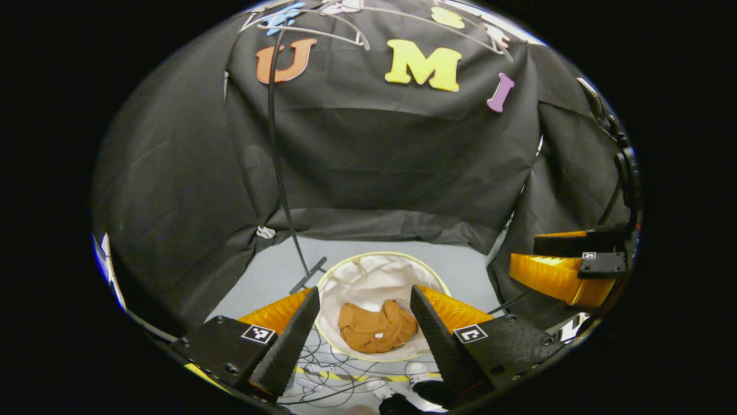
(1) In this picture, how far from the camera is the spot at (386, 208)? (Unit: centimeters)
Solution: 105.5 cm
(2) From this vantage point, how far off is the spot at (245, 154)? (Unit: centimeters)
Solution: 77.7 cm
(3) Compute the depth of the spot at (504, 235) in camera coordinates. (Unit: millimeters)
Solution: 1018 mm
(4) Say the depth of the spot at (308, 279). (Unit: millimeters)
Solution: 1001 mm
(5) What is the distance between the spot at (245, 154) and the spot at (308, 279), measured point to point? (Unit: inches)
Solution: 34.8 in
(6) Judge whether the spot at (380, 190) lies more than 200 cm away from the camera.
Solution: no
